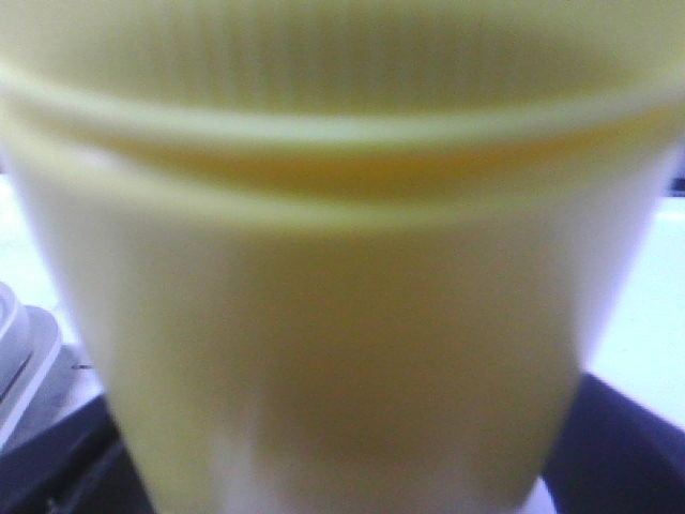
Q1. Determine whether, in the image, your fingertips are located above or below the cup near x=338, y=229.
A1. below

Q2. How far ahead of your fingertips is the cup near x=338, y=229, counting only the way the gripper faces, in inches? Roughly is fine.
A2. 5 in

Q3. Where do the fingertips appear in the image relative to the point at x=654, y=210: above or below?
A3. below

